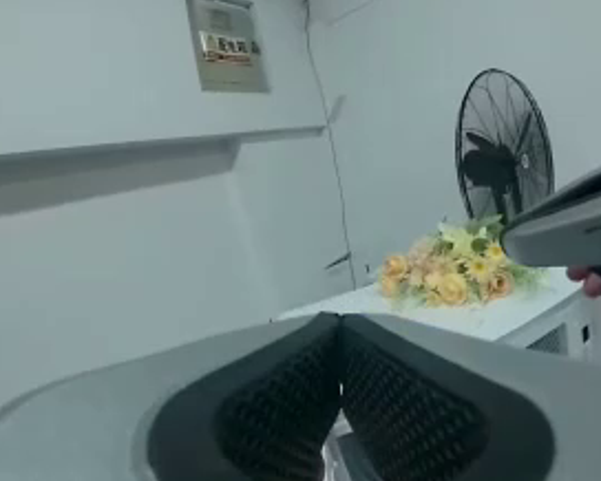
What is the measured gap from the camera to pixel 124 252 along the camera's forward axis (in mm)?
1188

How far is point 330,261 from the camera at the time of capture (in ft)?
6.380

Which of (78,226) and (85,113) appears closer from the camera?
(85,113)

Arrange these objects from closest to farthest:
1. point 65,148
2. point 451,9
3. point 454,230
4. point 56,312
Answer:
point 454,230, point 65,148, point 56,312, point 451,9

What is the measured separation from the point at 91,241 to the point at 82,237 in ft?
0.112

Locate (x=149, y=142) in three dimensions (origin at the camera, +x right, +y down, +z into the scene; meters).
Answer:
(-0.552, -0.331, 1.126)

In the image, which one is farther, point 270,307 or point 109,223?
point 270,307

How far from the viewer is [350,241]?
6.956 ft

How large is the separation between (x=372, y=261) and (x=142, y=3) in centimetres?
182.2

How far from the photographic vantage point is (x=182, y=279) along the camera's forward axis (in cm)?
136.5

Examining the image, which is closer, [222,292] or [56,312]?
[56,312]

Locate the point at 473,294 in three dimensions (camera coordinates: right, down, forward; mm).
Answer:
(207, 74, 384)

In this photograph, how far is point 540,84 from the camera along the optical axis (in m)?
1.212

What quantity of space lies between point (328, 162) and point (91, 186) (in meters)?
1.296

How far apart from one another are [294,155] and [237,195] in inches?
15.97

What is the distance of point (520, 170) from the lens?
1164mm

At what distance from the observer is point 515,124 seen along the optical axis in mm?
1210

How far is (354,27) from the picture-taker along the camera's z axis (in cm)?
165.6

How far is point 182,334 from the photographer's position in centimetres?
134.9

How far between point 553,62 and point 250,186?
5.130ft

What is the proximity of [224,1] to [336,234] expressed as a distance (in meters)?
1.448

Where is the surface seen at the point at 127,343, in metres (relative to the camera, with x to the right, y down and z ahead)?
(-0.615, 0.387, 1.175)

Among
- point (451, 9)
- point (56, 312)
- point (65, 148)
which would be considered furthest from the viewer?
point (451, 9)
